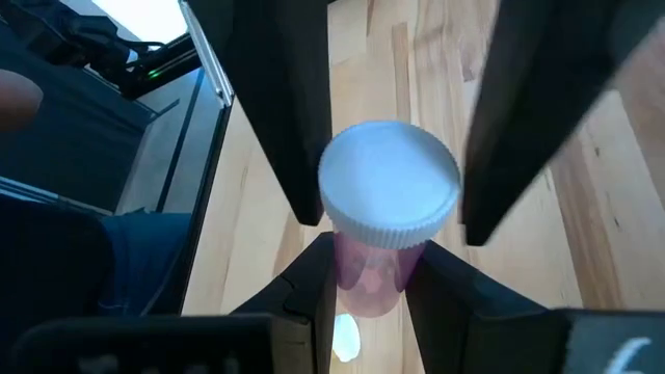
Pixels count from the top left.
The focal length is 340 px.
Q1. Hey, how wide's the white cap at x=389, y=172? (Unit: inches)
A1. 1.0 inches.

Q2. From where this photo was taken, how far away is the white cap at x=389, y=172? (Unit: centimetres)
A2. 6.3 centimetres.

